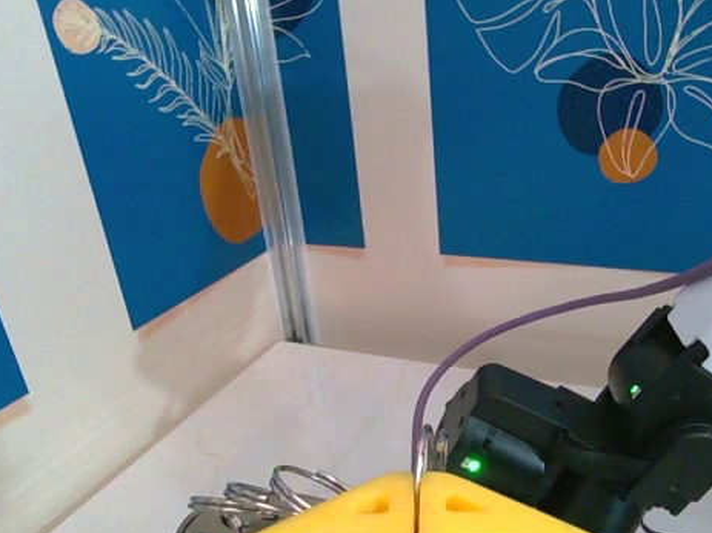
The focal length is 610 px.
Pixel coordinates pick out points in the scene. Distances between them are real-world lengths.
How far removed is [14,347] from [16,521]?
161 millimetres

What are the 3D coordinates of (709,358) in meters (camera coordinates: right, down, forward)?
(0.167, 0.044, 0.271)

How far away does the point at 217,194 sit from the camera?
2.566ft

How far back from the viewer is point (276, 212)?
86.6 cm

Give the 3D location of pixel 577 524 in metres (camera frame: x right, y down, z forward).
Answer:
(0.120, 0.141, 0.315)

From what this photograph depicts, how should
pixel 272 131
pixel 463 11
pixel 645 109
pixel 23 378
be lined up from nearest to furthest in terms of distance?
pixel 23 378, pixel 645 109, pixel 463 11, pixel 272 131

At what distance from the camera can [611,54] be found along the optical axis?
612 millimetres

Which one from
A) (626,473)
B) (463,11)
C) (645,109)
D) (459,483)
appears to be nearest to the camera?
(459,483)

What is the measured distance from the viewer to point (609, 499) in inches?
12.14

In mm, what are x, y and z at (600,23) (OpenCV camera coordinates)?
(252, -251, 607)

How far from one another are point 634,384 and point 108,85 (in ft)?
1.854

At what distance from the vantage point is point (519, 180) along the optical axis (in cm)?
70.6

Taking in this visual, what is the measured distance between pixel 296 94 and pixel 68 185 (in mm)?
322

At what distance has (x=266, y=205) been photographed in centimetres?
86.1

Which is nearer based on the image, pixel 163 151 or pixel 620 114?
pixel 620 114

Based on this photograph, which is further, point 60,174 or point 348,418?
point 348,418

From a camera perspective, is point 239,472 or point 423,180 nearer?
point 239,472

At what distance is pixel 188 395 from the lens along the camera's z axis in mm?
757

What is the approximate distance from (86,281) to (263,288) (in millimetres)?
289

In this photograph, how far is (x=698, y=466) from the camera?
0.900ft

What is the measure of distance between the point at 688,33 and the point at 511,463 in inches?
19.24

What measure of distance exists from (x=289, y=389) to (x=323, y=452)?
0.141 m

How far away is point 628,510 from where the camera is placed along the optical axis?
1.010 ft
